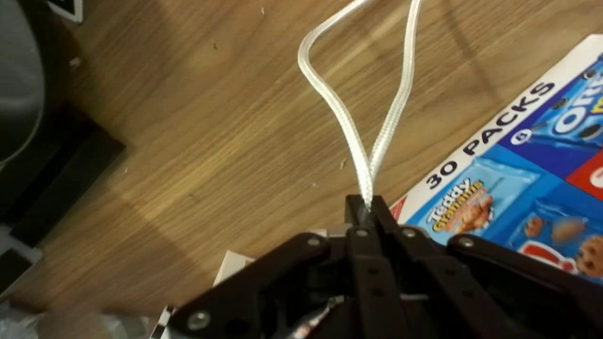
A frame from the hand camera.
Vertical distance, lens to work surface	31.0 cm.
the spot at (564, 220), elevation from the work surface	14.3 cm.
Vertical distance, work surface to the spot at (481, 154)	3.8 cm.
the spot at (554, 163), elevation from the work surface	10.0 cm.
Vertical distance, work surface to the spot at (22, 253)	2.0 cm.
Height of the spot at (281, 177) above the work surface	0.0 cm.
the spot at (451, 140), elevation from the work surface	0.0 cm.
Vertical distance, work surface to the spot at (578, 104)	6.5 cm.
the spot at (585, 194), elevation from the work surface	13.7 cm.
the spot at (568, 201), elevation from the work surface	13.4 cm.
